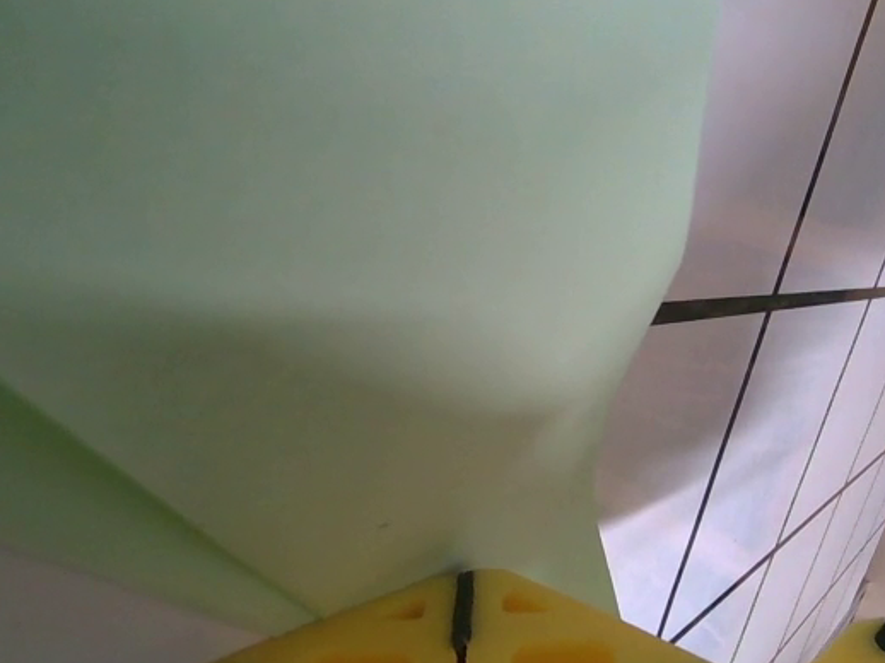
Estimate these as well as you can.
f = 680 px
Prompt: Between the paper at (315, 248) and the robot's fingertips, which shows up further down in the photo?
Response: The robot's fingertips are further down in the photo.

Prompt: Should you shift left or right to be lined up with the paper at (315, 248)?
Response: I'd say left.

